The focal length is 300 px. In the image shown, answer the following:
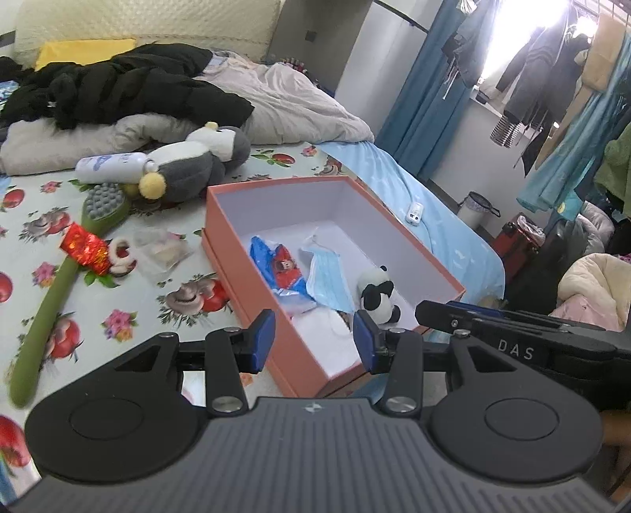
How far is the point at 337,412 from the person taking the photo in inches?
2.23

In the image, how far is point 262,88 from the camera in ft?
3.423

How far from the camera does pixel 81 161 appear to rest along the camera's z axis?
0.473 m

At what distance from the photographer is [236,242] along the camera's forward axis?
0.382 meters

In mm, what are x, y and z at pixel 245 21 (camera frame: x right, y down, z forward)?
(-479, -1570, 1551)

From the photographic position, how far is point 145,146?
2.141 feet

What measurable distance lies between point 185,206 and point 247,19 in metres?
1.794

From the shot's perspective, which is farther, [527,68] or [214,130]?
[527,68]

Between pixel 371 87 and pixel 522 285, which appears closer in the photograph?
pixel 522 285

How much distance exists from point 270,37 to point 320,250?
1.966 m

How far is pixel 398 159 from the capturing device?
2.482 meters

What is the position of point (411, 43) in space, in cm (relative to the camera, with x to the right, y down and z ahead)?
(79.3, -170.4, 191.8)

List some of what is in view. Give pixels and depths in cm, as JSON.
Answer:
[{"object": "blue face mask", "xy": [327, 274], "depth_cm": 52.6}, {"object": "small panda plush", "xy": [378, 297], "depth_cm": 45.8}, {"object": "big grey penguin plush", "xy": [189, 166], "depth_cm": 50.4}, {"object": "red foil packet", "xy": [85, 247], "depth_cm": 37.8}, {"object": "orange box", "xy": [237, 276], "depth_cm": 40.2}, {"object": "white bottle", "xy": [111, 166], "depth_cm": 45.3}]

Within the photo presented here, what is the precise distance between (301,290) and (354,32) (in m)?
2.040

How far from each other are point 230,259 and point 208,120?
44.6 centimetres

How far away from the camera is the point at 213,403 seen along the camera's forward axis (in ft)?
0.191

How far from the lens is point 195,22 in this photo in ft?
4.484
